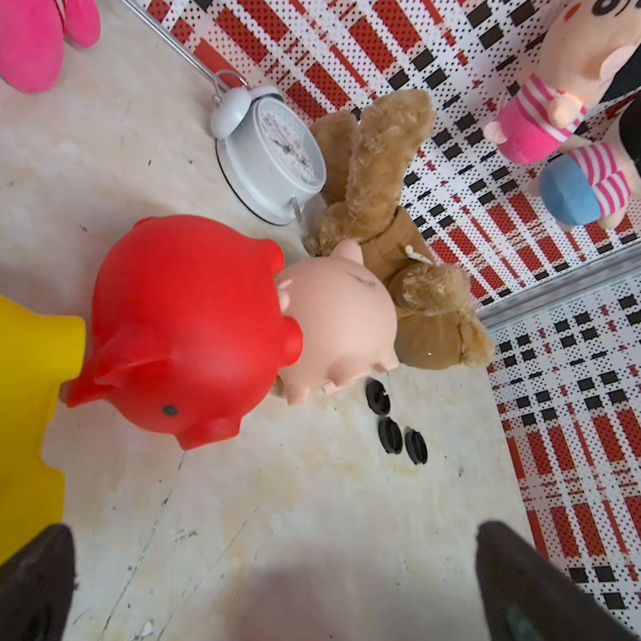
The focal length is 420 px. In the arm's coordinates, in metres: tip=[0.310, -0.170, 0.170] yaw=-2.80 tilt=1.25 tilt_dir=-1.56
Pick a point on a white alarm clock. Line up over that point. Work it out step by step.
White alarm clock: pixel (279, 150)
Going straight down, the gripper lands at: (23, 594)
Error right in the image: about 0.102 m
Error up in the image: about 0.351 m
Image right, in the arm's axes = (cos(yaw), sin(yaw)) = (cos(-2.80), sin(-2.80)) = (-0.942, -0.335)
Image up, in the arm's axes = (-sin(yaw), cos(yaw)) = (0.335, -0.942)
Move = error right * image right + error up * image up = 0.102 * (-0.942, -0.335) + 0.351 * (0.335, -0.942) = (0.022, -0.365) m
New position = tip + move = (0.310, -0.170) + (0.022, -0.365) = (0.332, -0.535) m
Distance to move = sqrt(0.022^2 + (-0.365)^2) = 0.366 m
Lined up before the move (within 0.02 m)? 0.366 >= 0.02, so no
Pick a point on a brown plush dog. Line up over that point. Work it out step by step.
Brown plush dog: pixel (387, 197)
Going straight down, the gripper lands at: (23, 594)
Error right in the image: about 0.194 m
Error up in the image: about 0.312 m
Image right, in the arm's axes = (cos(yaw), sin(yaw)) = (cos(-2.80), sin(-2.80)) = (-0.942, -0.335)
Image up, in the arm's axes = (-sin(yaw), cos(yaw)) = (0.335, -0.942)
Move = error right * image right + error up * image up = 0.194 * (-0.942, -0.335) + 0.312 * (0.335, -0.942) = (-0.078, -0.359) m
New position = tip + move = (0.310, -0.170) + (-0.078, -0.359) = (0.232, -0.529) m
Distance to move = sqrt((-0.078)^2 + (-0.359)^2) = 0.367 m
Lined up before the move (within 0.02 m)? 0.367 >= 0.02, so no
